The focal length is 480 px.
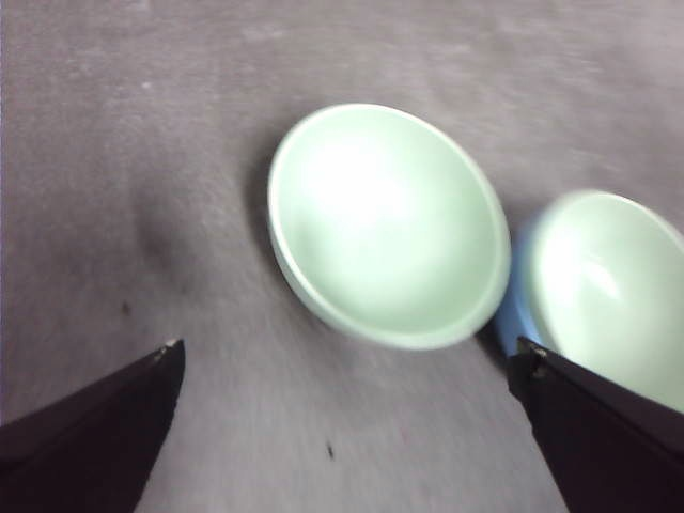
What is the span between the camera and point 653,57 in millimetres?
543

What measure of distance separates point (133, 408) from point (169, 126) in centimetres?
22.3

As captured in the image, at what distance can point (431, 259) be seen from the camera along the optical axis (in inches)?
11.75

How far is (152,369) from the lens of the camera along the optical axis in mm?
111

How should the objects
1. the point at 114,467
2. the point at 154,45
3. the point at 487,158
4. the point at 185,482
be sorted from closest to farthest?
the point at 114,467 → the point at 185,482 → the point at 154,45 → the point at 487,158

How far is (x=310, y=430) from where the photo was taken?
0.25 m

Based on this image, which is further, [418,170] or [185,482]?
[418,170]

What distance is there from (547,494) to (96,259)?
0.931 feet

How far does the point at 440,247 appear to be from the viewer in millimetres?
299

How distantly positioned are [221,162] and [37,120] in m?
0.10

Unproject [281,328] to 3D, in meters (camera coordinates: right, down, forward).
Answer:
(-0.038, 0.039, 0.267)

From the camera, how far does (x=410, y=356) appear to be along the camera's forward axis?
29.1 cm

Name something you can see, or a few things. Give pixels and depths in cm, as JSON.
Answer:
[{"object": "lone green bowl", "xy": [390, 224], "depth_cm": 31.0}]

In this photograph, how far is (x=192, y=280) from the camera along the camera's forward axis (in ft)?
0.85

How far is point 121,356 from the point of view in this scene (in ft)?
0.76

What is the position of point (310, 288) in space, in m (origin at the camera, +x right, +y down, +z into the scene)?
(-0.018, 0.014, 0.222)

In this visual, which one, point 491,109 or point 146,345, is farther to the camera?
point 491,109

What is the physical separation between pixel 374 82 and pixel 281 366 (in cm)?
22.4
